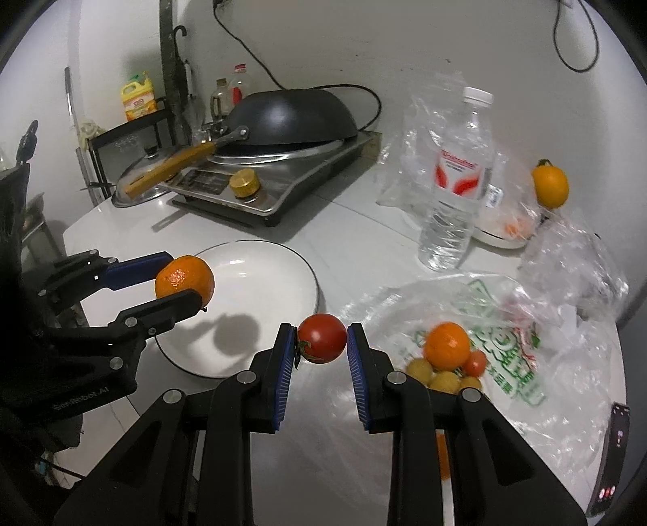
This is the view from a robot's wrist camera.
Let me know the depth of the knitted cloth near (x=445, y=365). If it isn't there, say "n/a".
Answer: n/a
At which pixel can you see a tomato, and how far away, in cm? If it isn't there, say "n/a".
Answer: (x=322, y=338), 11.4 cm
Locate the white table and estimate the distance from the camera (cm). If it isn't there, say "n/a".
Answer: (x=364, y=243), 34.5 cm
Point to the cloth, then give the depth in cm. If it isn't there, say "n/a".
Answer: n/a
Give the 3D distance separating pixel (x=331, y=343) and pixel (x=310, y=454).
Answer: 11.4 cm
